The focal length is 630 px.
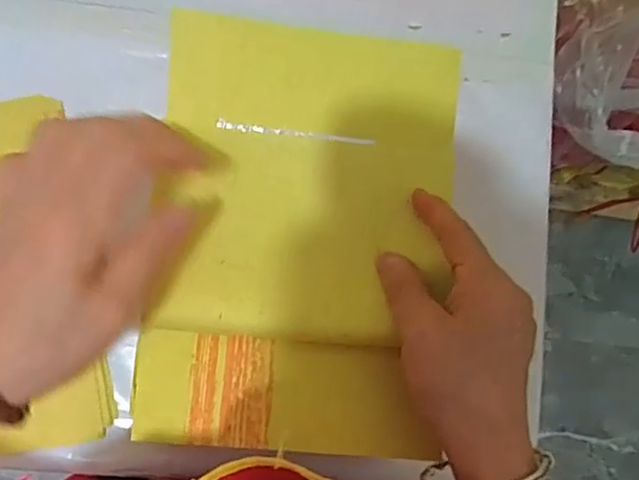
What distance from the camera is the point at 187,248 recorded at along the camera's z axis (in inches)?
12.01

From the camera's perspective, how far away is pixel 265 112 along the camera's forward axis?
352 millimetres

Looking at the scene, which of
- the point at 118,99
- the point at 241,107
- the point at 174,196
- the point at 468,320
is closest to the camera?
the point at 468,320

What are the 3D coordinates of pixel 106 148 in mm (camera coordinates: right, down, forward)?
(-83, -35, 241)

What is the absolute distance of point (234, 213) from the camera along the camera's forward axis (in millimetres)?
322

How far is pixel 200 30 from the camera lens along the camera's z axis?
0.342 meters

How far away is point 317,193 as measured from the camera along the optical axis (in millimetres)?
340

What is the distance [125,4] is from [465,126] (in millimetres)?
287

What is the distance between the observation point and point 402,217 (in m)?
0.342

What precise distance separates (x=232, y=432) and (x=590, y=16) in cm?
47.5

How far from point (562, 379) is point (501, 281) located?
1257 mm

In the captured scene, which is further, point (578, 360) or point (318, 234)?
point (578, 360)

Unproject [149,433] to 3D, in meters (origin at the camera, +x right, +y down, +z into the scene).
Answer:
(-0.084, 0.095, 0.298)

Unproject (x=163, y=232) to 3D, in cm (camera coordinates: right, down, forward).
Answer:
(-7.6, -0.4, 30.2)

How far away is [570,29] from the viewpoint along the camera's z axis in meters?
0.578

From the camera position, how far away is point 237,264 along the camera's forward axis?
0.312m

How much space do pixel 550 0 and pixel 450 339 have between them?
33.4 cm

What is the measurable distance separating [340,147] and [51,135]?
0.515 feet

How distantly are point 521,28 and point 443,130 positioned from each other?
7.39 inches

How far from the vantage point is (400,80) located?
0.363 m

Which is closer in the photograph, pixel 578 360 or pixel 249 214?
pixel 249 214

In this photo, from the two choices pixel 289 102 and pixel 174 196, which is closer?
pixel 174 196

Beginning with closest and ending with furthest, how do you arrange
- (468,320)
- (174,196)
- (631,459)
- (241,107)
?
(468,320)
(174,196)
(241,107)
(631,459)
